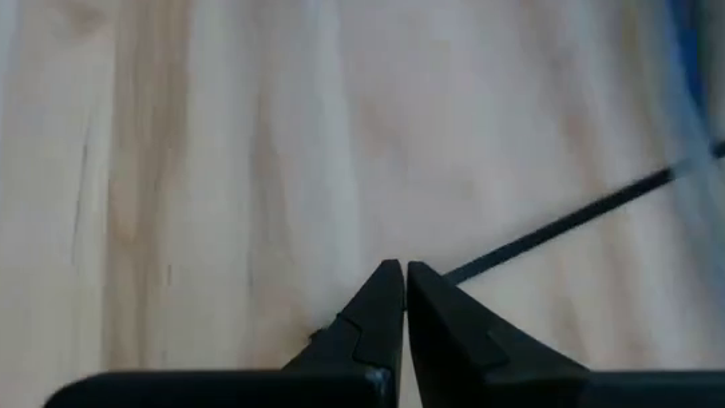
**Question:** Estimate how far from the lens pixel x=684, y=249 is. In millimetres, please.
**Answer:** 147 millimetres.

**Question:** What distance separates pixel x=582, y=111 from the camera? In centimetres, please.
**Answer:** 16.3 centimetres.

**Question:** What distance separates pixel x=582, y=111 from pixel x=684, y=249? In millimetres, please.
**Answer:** 60 millimetres.

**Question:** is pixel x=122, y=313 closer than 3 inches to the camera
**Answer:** No.

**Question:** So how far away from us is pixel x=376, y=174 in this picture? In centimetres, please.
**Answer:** 16.0 centimetres.

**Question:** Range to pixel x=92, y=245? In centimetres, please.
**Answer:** 15.8 centimetres.

